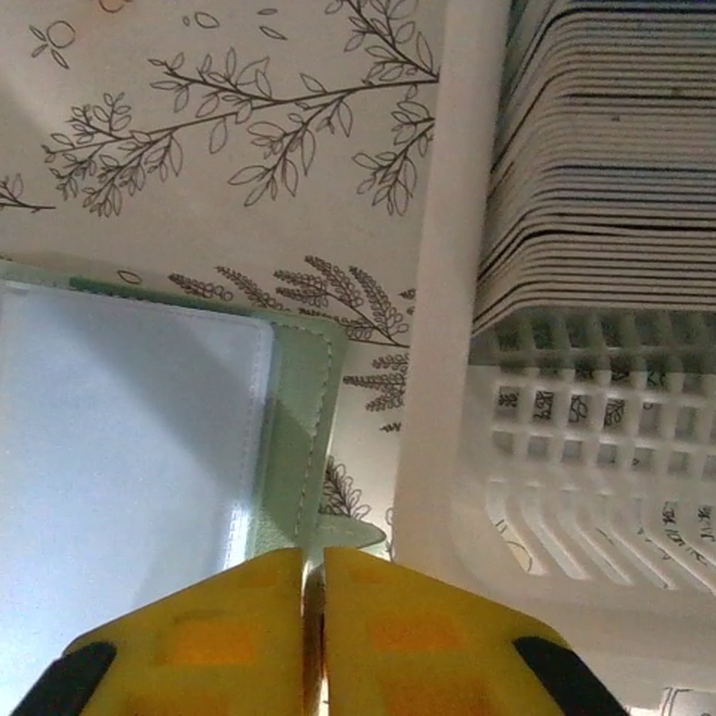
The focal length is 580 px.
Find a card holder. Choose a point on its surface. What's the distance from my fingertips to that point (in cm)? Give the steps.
Where the fingertips would meet: pixel (313, 579), depth: about 9.3 cm
Card holder: pixel (120, 448), depth: about 12.0 cm
Ahead = object depth - fingertip depth = 12.0 - 9.3 = 2.7 cm
Right of the fingertips: about -4.0 cm
Down from the fingertips: about -1.7 cm
Straight-line distance = sqrt(ahead^2 + right^2 + down^2) = sqrt(2.7^2 + (-4.0)^2 + (-1.7)^2) = 5.1 cm
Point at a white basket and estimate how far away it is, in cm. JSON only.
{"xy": [627, 530], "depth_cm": 12.0}
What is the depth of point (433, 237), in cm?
8.1
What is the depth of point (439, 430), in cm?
8.2
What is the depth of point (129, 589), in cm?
12.3
